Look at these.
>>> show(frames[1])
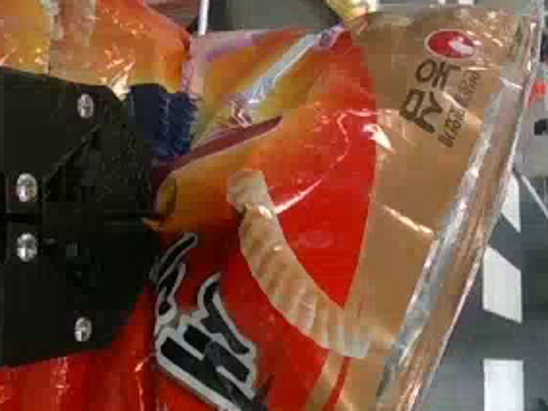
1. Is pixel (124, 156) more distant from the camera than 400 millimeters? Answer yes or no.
no
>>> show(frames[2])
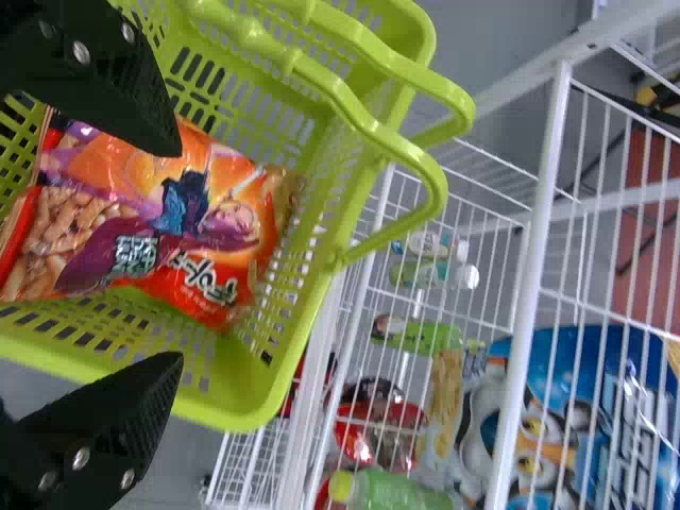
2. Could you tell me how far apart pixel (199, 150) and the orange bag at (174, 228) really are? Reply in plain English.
The 3D distance between pixel (199, 150) and the orange bag at (174, 228) comes to 67 millimeters.
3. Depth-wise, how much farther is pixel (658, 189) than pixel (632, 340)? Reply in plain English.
How much farther pixel (658, 189) is than pixel (632, 340) from the camera: 87 millimeters.
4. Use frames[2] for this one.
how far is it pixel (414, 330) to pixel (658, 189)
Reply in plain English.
The vector from pixel (414, 330) to pixel (658, 189) has a length of 392 millimeters.
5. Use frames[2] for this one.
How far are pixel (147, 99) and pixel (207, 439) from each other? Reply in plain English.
Measured in 3D, the distance from pixel (147, 99) to pixel (207, 439) is 1076 millimeters.
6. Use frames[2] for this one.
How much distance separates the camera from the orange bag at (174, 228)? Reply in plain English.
The range from the camera to the orange bag at (174, 228) is 305 millimeters.
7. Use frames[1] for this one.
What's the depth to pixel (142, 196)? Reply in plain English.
The camera depth at pixel (142, 196) is 169 millimeters.
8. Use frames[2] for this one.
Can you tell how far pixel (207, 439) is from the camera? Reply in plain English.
The distance from the camera to pixel (207, 439) is 1036 millimeters.
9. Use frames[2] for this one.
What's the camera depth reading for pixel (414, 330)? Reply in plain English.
The distance from the camera to pixel (414, 330) comes out to 707 millimeters.
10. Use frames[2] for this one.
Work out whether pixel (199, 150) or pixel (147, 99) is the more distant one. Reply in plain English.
For pixel (199, 150) versus pixel (147, 99), the deeper object is pixel (199, 150).
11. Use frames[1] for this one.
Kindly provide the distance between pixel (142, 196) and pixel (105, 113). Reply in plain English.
The segment joining pixel (142, 196) and pixel (105, 113) has a length of 20 millimeters.
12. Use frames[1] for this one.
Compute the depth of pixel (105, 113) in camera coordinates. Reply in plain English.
The distance between the lens and pixel (105, 113) is 160 millimeters.
